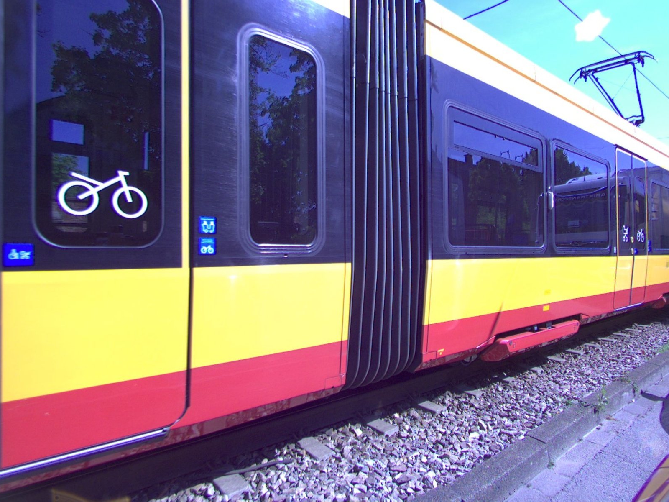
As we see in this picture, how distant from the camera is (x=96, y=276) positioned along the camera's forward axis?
1.88 meters

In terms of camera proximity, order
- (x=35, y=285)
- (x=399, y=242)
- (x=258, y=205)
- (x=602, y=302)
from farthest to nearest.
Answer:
1. (x=602, y=302)
2. (x=399, y=242)
3. (x=258, y=205)
4. (x=35, y=285)

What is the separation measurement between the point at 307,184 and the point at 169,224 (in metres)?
0.93

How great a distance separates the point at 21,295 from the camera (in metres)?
1.73

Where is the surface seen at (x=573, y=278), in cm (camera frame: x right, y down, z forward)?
(294, 33, 499)

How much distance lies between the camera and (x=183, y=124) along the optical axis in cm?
208

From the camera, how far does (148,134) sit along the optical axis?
197 cm

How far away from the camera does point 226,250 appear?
7.94 ft

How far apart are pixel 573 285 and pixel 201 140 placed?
4.67 meters

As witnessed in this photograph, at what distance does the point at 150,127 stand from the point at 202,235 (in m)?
0.55

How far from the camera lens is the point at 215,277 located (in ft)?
7.88

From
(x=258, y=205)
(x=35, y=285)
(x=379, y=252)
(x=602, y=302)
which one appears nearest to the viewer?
(x=35, y=285)

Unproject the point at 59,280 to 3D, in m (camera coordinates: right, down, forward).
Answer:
(-1.16, 0.12, 1.80)

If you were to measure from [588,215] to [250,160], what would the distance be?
4738 mm

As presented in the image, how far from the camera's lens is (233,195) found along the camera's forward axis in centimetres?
246

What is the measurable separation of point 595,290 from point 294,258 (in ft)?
15.5

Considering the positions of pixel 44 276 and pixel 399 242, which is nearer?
pixel 44 276

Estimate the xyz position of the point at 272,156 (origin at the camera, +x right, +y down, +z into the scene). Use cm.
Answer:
(-39, -57, 259)

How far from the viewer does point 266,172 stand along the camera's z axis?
8.40ft

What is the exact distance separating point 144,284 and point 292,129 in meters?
1.32

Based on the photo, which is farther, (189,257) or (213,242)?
(213,242)

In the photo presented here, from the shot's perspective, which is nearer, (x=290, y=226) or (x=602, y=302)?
(x=290, y=226)

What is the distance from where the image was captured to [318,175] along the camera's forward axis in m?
2.78
